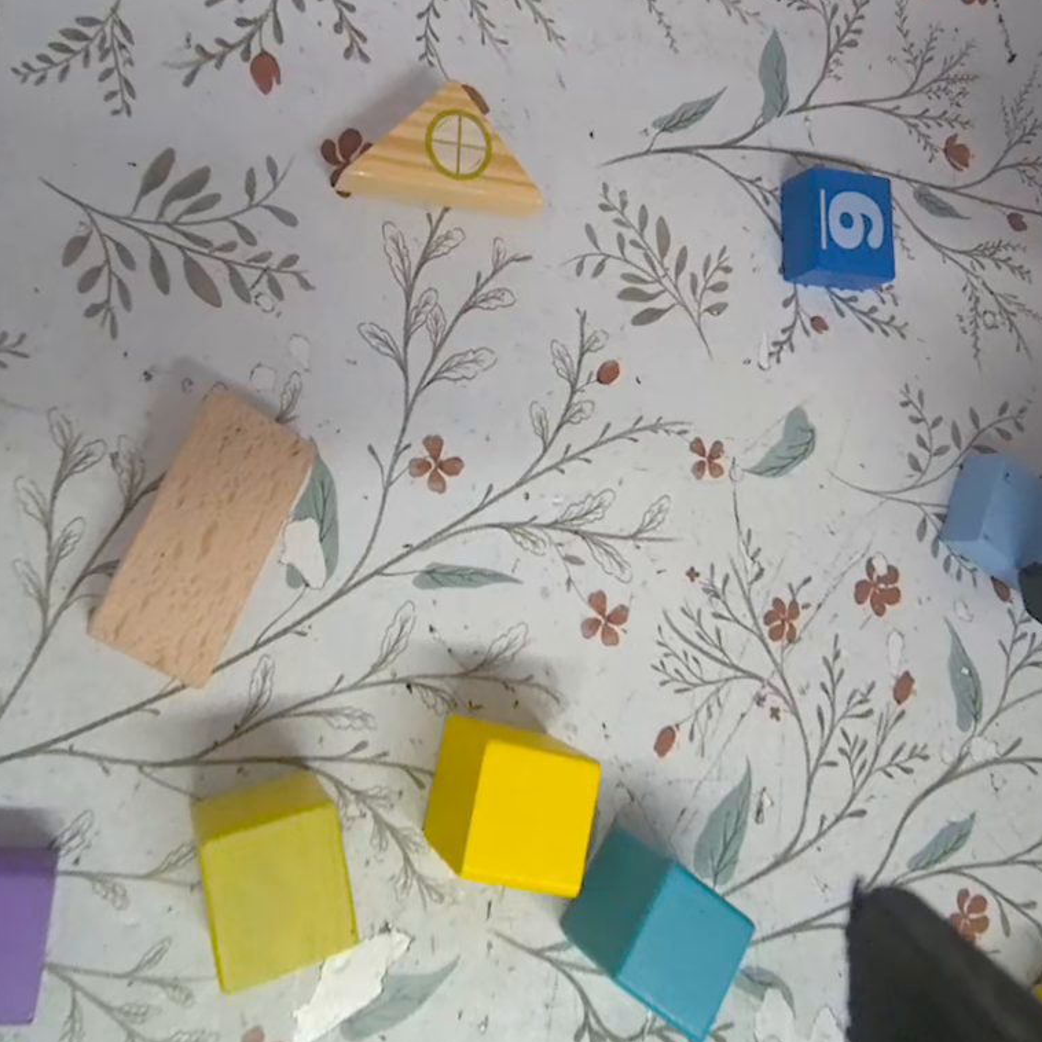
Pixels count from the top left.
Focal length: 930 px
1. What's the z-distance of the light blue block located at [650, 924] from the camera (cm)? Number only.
22.1
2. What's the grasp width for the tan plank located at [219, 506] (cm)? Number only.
2.8
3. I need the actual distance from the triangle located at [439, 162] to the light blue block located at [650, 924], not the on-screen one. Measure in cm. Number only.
18.4
